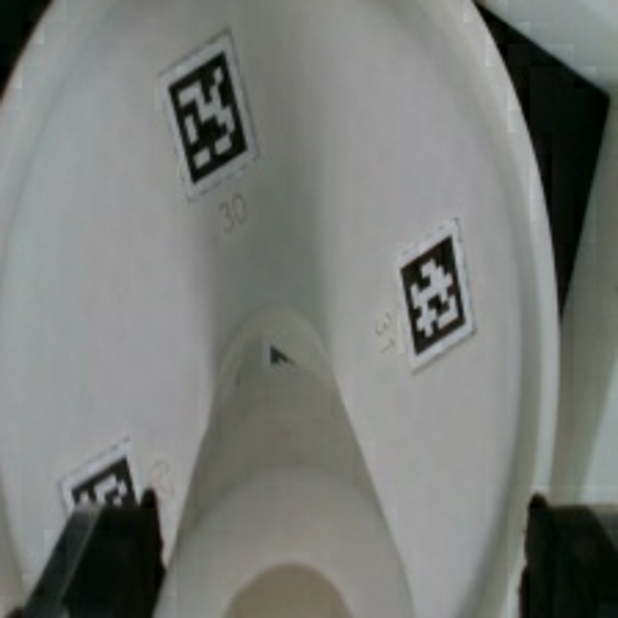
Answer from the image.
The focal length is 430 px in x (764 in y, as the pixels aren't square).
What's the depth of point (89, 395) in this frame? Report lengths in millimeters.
154mm
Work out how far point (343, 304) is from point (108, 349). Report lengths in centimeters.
8.4cm
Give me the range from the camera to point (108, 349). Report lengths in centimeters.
15.3cm
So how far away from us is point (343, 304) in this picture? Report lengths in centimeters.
16.1cm
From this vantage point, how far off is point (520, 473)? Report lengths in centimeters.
17.1cm
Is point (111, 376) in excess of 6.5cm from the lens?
Yep
